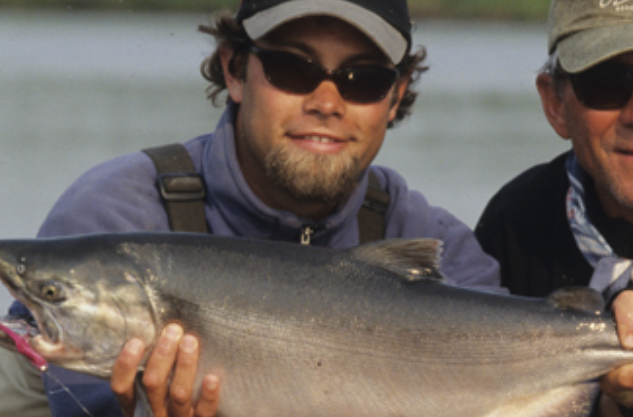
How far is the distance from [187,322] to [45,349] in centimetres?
34

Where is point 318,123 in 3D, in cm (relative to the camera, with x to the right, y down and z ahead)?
(1, -24, 414)

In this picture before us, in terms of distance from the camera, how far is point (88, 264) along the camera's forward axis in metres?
3.43

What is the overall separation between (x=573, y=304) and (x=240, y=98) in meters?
1.39

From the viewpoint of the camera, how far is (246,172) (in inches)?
168

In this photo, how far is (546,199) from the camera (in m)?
4.54

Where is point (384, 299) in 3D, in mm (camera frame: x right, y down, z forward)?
(166, 221, 3486)

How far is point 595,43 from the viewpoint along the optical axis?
4280 mm

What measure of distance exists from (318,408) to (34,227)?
716 cm

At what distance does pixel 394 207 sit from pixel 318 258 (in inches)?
34.7

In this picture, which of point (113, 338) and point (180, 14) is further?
point (180, 14)

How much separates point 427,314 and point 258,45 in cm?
118

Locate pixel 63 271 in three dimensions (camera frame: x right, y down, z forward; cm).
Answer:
(-60, 15, 343)

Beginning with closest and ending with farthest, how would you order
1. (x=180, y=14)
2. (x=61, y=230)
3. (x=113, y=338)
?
1. (x=113, y=338)
2. (x=61, y=230)
3. (x=180, y=14)

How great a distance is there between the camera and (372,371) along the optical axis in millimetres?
3468

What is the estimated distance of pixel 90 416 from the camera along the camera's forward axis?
380cm

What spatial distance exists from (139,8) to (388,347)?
39951 mm

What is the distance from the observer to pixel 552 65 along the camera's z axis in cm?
456

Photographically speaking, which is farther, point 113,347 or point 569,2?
point 569,2

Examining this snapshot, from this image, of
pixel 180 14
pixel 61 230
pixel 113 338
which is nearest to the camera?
pixel 113 338

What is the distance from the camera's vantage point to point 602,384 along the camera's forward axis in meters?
3.60

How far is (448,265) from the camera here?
168 inches

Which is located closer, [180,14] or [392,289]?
[392,289]
